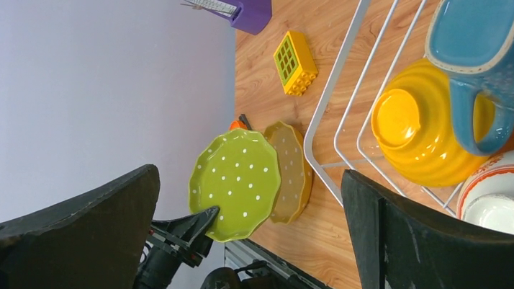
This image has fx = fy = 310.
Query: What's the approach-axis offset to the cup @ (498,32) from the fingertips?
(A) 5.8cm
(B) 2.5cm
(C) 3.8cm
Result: (A)
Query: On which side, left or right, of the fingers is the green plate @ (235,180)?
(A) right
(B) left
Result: (B)
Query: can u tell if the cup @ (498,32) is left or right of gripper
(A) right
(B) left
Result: (A)
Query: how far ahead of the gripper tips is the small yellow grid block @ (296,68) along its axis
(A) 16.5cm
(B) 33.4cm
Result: (B)
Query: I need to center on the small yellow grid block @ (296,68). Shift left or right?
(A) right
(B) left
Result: (A)
